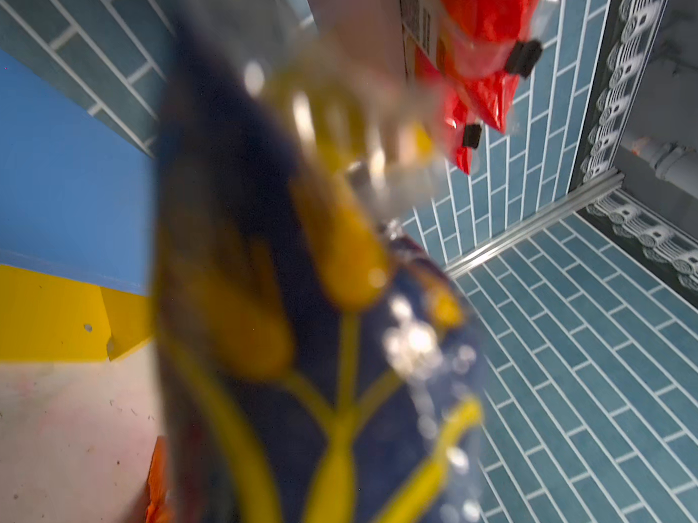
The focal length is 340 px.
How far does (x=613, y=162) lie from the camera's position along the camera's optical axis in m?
0.872

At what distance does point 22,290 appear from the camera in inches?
12.37

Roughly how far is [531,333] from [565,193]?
35.0 centimetres

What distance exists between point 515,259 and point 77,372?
90.3 cm

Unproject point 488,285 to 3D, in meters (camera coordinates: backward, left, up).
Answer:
(-0.870, -0.346, -0.063)

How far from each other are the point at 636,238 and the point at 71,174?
1.018 metres

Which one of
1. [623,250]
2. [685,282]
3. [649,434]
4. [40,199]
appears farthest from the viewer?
[623,250]

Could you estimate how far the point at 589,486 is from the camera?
1.985 feet

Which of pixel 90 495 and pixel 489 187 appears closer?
pixel 90 495

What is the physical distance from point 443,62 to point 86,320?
42.8 cm

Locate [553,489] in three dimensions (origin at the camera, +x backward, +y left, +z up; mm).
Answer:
(-619, -373, -393)

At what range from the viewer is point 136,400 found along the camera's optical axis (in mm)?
387

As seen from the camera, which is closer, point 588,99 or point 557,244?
point 588,99

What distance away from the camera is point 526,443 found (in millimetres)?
670

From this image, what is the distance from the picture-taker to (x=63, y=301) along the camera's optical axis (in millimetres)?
348

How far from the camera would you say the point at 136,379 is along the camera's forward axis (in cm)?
40.2

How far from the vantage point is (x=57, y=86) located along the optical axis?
38.1cm

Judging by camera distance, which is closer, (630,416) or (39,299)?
(39,299)

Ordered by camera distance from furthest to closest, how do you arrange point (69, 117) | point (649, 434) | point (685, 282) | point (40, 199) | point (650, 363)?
point (685, 282) → point (650, 363) → point (649, 434) → point (69, 117) → point (40, 199)

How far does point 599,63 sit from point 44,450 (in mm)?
929

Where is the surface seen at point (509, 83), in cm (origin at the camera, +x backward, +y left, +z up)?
(-16.3, -7.1, 7.3)

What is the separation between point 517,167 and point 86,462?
0.847 m

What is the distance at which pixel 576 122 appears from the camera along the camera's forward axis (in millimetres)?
732
